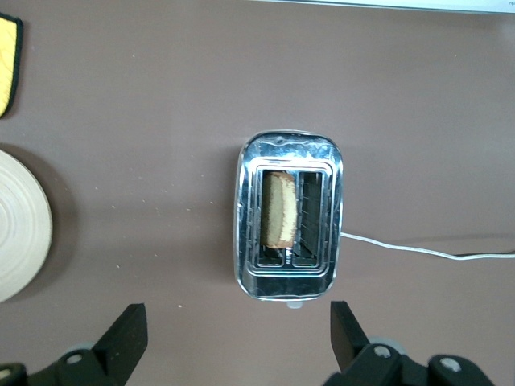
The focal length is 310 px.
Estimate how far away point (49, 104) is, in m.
0.564
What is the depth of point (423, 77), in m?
0.623
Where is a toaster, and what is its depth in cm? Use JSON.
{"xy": [290, 277], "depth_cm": 44.6}
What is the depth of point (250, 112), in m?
0.597
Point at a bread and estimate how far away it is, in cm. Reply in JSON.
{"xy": [280, 211], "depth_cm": 43.2}
